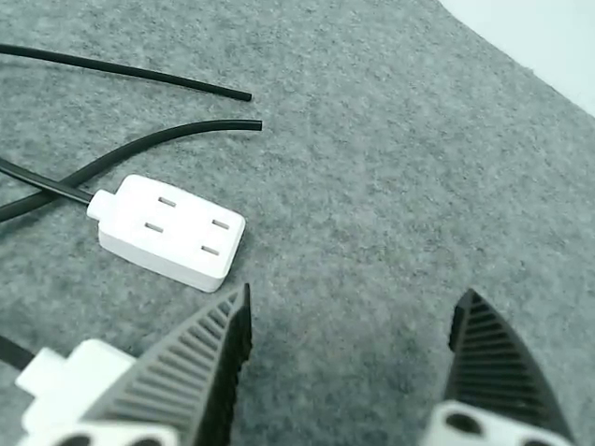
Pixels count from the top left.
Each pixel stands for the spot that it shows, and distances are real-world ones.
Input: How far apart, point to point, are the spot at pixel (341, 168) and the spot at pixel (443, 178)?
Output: Approx. 72 mm
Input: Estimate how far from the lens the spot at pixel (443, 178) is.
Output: Approx. 258 mm
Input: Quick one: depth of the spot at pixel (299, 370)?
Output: Approx. 167 mm
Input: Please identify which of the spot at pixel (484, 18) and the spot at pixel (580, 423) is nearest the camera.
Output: The spot at pixel (580, 423)
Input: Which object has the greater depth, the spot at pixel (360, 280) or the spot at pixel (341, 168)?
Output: The spot at pixel (341, 168)
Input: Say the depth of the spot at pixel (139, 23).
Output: Approx. 230 mm
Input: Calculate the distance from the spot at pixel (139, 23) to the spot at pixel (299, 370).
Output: Approx. 199 mm
